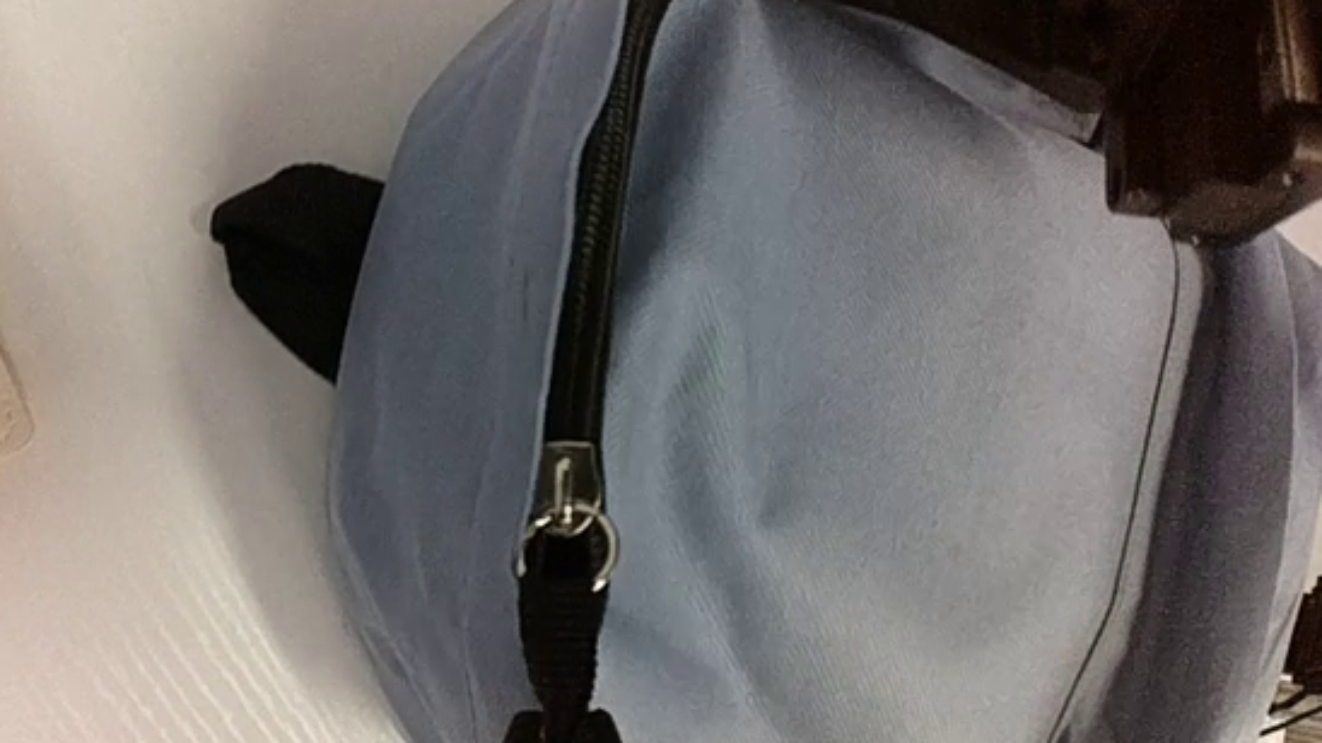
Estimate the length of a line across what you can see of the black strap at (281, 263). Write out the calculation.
True span ~ 4.0 cm
Edges: (266, 326), (306, 164)
Span in the image = sqrt((306 - 266)**2 + (326 - 164)**2) = 167 px
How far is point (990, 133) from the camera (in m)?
0.161
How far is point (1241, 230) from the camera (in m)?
0.104
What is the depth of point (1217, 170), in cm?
8.9
